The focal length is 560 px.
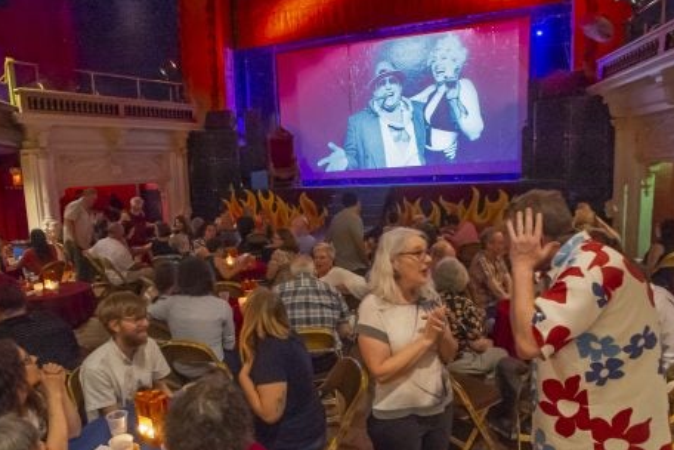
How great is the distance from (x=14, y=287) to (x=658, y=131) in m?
9.24

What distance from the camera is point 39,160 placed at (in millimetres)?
9748

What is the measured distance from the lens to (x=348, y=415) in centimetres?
293

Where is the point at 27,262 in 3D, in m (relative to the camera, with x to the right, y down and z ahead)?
(-3.88, 0.47, 6.71)

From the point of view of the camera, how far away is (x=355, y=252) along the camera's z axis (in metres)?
6.20

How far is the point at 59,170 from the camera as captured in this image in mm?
10380

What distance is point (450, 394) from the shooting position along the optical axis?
2569 mm

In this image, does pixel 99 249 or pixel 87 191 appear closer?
pixel 99 249

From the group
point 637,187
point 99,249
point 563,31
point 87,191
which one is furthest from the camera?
point 563,31

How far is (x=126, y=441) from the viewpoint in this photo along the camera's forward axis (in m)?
2.10

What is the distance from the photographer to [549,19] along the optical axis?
12287 millimetres

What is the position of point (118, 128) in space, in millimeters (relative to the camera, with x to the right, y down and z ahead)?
(-4495, -1988, 11274)

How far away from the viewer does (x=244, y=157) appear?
14.5 meters

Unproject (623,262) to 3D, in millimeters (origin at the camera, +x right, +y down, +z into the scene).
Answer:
(880, 119, 1773)

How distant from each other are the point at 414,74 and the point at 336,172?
3074 mm

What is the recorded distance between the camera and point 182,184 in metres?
13.5

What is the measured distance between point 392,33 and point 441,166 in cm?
339

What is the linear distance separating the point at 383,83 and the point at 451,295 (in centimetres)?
1072

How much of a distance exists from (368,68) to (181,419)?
13.0m

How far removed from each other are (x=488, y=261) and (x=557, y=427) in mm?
3150

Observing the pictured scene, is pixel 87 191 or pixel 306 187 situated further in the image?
pixel 306 187

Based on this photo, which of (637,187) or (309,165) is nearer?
(637,187)

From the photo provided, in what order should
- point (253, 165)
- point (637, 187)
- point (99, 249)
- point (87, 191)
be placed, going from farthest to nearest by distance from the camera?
1. point (253, 165)
2. point (637, 187)
3. point (87, 191)
4. point (99, 249)
